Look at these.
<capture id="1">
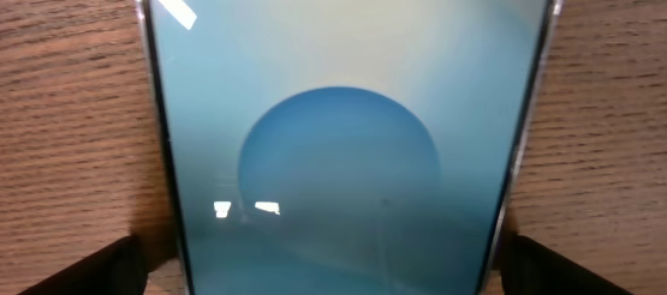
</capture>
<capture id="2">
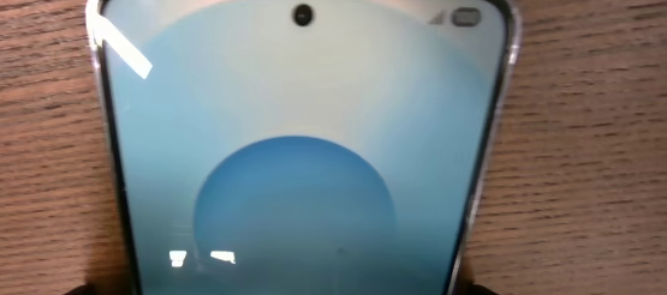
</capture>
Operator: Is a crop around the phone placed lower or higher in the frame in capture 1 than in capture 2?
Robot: higher
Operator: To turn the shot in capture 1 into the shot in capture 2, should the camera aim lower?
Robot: no
